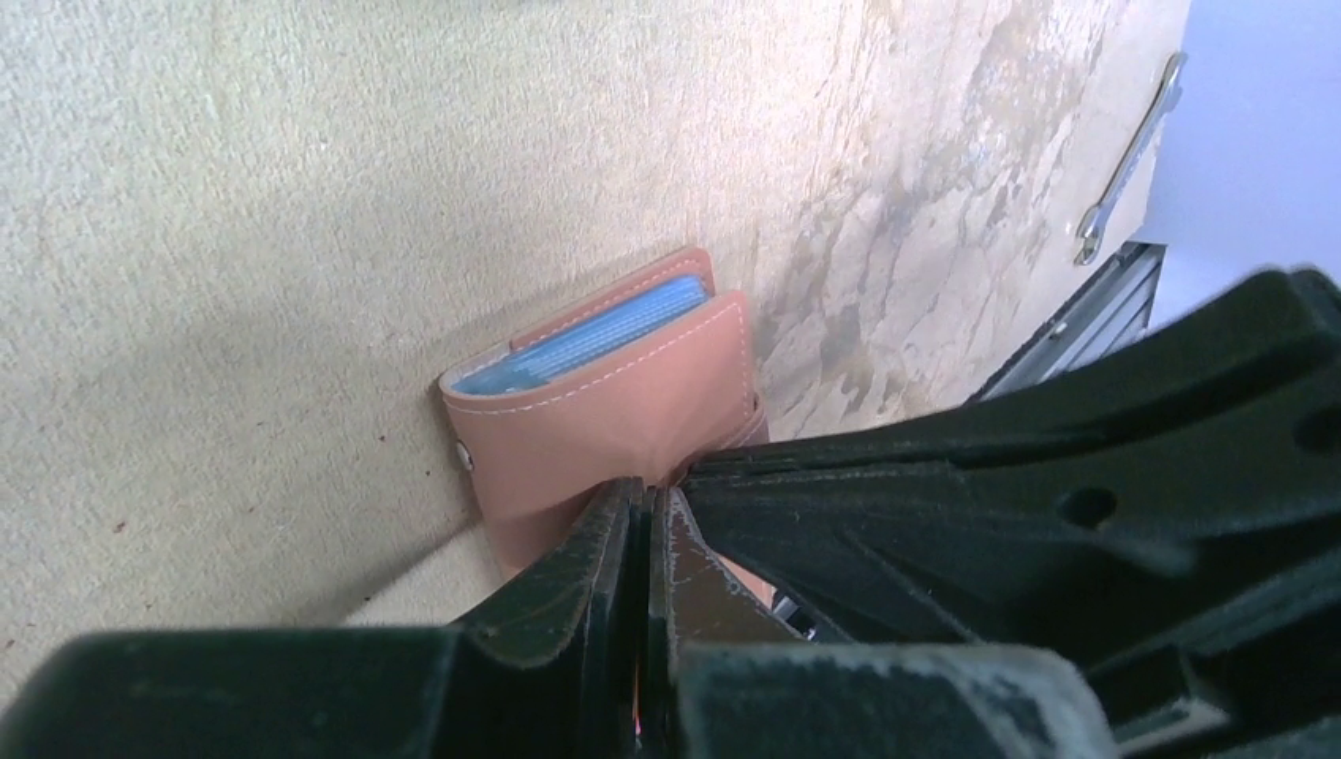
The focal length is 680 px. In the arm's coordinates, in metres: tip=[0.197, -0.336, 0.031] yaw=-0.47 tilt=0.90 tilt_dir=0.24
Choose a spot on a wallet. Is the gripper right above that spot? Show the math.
Wallet: at (612, 394)
Where the gripper would land: (577, 463)
Gap right in the image: about -0.007 m (measured parallel to the ground, though from here the point appears right of the landing spot)
Gap up in the image: about 0.025 m
Image right, in the arm's axes = (cos(yaw), sin(yaw)) = (cos(-0.47), sin(-0.47)) = (0.892, -0.453)
Image up, in the arm's axes = (-sin(yaw), cos(yaw)) = (0.453, 0.892)
Move = gap right * image right + gap up * image up = -0.007 * (0.892, -0.453) + 0.025 * (0.453, 0.892) = (0.005, 0.025) m
Goal = tip + move = (0.197, -0.336) + (0.005, 0.025) = (0.202, -0.311) m
Length of the move = sqrt(0.005^2 + 0.025^2) = 0.025 m
Lined up (within 0.02 m)? 0.025 >= 0.02, so no
